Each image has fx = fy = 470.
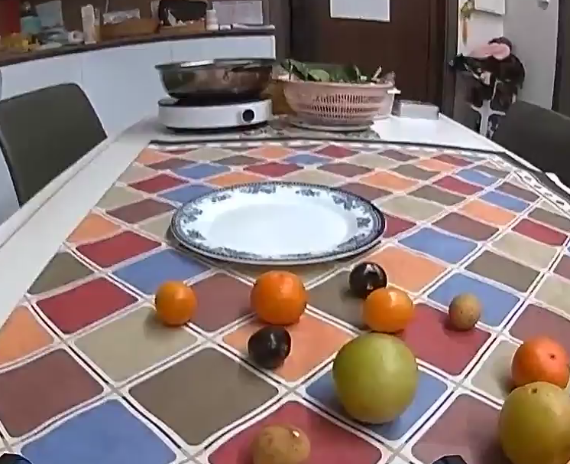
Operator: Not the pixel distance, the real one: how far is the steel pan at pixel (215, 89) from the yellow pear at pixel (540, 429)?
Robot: 87.4 centimetres
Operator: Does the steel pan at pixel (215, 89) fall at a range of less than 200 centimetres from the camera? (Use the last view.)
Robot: yes
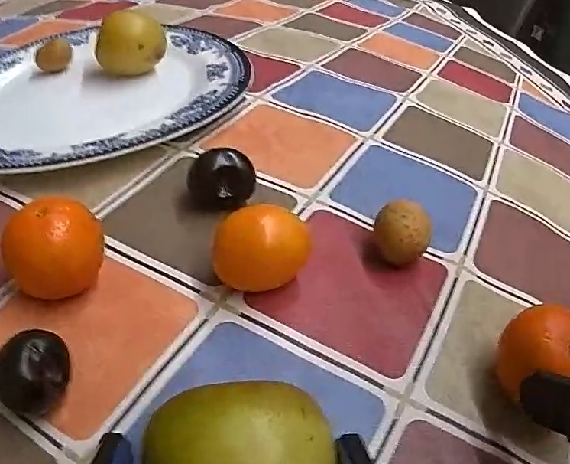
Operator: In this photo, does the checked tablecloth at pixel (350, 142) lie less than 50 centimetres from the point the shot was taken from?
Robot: yes
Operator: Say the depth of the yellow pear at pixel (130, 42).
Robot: 27.8 centimetres
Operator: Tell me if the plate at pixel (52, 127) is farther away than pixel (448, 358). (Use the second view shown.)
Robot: yes
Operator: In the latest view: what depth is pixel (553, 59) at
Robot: 143.3 centimetres
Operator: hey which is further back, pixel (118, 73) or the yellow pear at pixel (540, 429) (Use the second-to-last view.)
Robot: pixel (118, 73)
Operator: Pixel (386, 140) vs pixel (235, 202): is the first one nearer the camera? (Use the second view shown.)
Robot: no
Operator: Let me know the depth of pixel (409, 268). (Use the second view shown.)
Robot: 19.8 centimetres
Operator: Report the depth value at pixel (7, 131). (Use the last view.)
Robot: 24.4 centimetres
